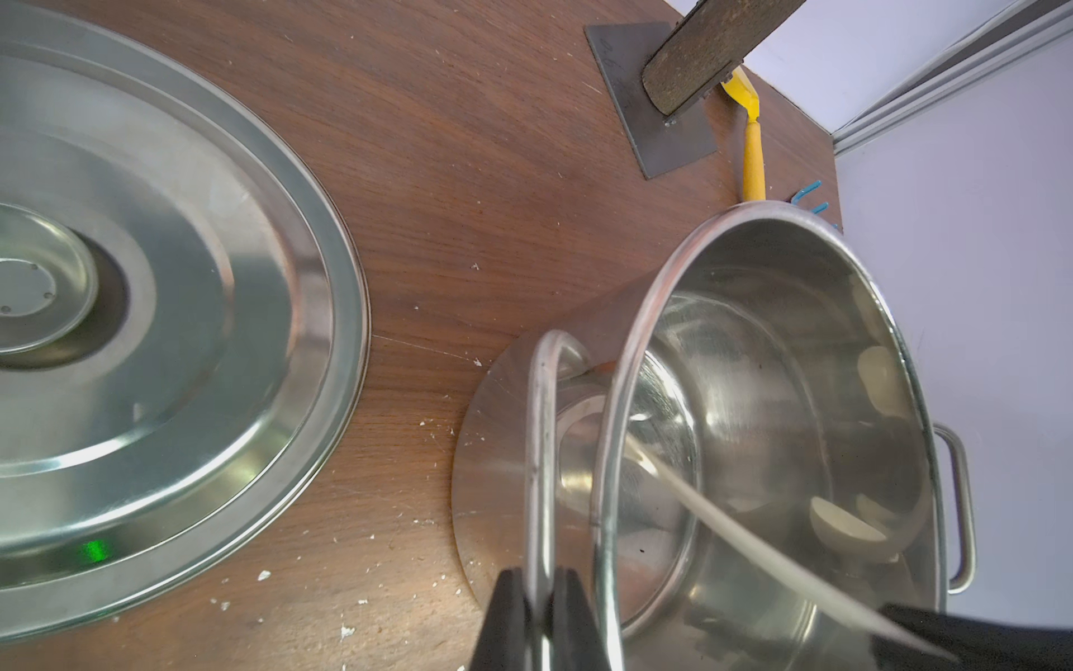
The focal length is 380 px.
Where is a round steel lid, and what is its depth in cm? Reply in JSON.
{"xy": [174, 320], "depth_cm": 18.9}
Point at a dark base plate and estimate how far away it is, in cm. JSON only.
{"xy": [621, 64], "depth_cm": 40.1}
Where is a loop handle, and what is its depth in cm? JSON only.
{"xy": [543, 442], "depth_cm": 9.3}
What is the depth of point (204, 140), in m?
0.21
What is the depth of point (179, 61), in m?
0.21
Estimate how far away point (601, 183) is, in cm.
37.6
